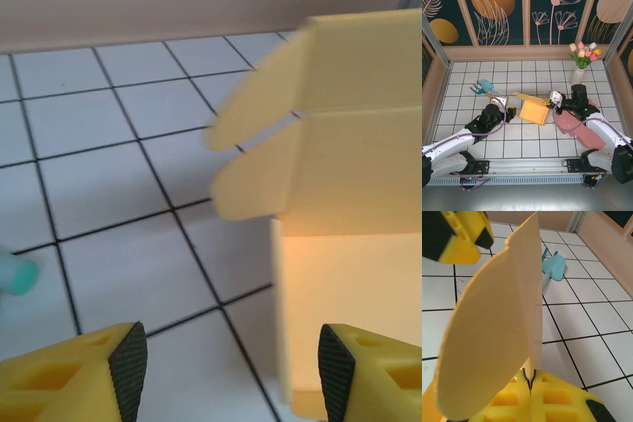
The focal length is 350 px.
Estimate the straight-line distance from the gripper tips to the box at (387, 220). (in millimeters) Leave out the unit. 156
